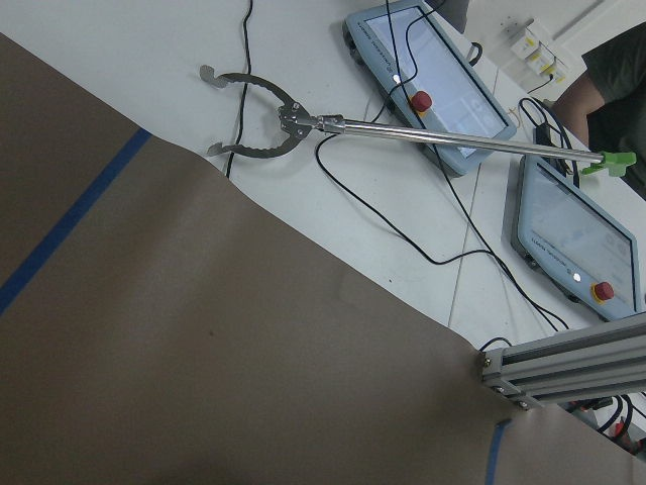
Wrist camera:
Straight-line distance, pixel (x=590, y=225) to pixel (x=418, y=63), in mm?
A string stretched from pixel (x=590, y=225) to pixel (x=418, y=63) would measure 423 millimetres.
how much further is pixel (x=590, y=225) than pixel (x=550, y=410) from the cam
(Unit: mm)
Measured from the camera, pixel (x=590, y=225) sits behind pixel (x=550, y=410) by 352 millimetres.
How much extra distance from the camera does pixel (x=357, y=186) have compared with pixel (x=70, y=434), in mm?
Compared with pixel (x=70, y=434), pixel (x=357, y=186) is farther from the lens by 347 millimetres.
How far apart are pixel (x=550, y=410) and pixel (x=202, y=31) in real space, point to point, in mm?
Pixel (x=550, y=410) and pixel (x=202, y=31) are 586 millimetres apart.
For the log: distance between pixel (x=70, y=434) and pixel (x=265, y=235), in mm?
From pixel (x=70, y=434) to pixel (x=265, y=235) it is 193 millimetres.
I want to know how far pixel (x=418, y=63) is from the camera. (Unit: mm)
Pixel (x=418, y=63) lies at roughly 741 millimetres from the camera.
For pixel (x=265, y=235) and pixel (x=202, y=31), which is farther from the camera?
Between pixel (x=202, y=31) and pixel (x=265, y=235), the one that lies farther from the camera is pixel (x=202, y=31).
